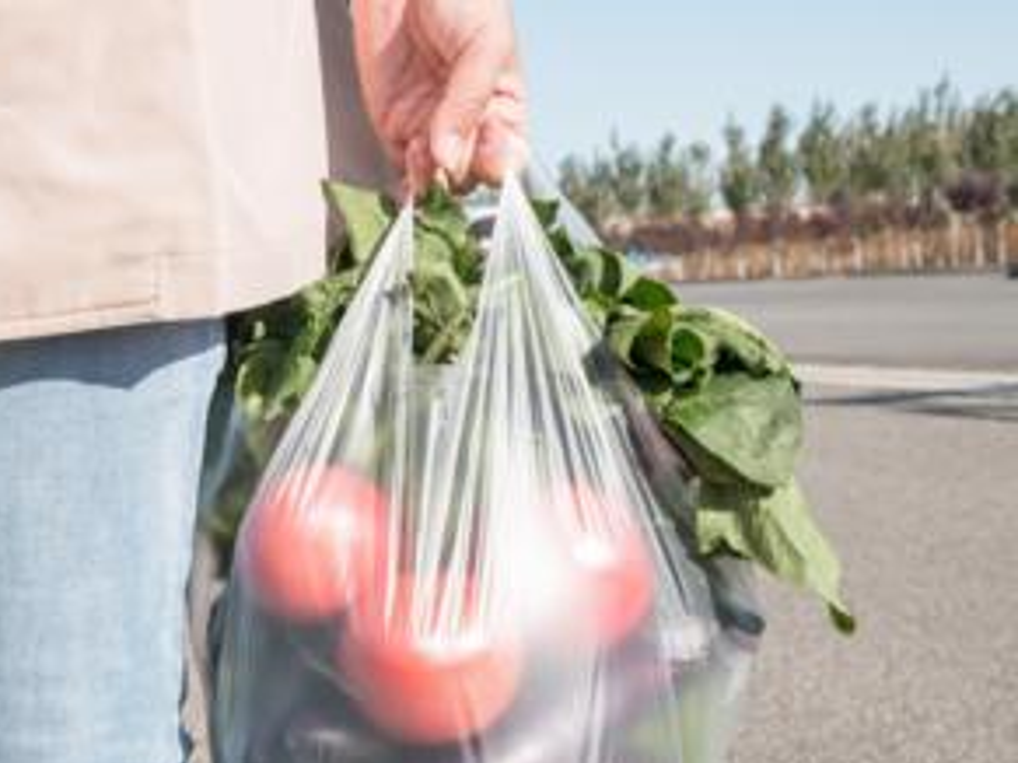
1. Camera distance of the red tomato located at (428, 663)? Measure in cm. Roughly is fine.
111 cm.
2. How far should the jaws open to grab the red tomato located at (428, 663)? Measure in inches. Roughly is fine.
3 in.
